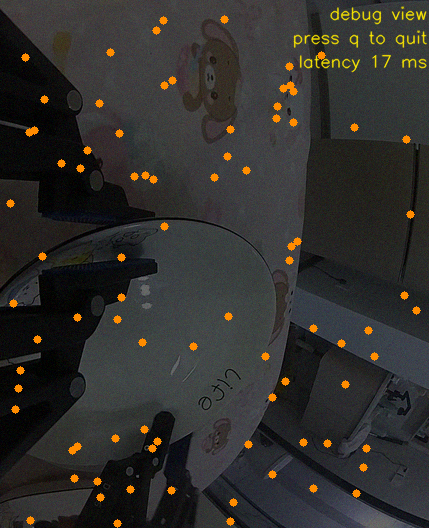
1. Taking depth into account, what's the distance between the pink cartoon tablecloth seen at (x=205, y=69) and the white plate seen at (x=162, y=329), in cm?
Around 18.8 centimetres.
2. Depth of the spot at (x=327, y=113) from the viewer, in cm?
Around 135.6 centimetres.
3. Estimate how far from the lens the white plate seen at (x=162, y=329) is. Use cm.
Around 18.5 centimetres.
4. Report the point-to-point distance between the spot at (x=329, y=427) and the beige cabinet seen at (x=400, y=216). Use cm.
Around 140.6 centimetres.
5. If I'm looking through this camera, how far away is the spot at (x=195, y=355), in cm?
Around 20.7 centimetres.
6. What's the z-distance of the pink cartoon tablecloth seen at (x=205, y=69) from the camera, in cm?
Around 14.9 centimetres.
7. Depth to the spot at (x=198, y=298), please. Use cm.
Around 18.3 centimetres.
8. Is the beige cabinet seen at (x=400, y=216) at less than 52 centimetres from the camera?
No.
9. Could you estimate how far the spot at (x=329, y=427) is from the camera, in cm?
Around 140.7 centimetres.
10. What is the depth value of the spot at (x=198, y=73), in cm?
Around 14.7 centimetres.
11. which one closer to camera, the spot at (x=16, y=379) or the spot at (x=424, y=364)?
The spot at (x=16, y=379).
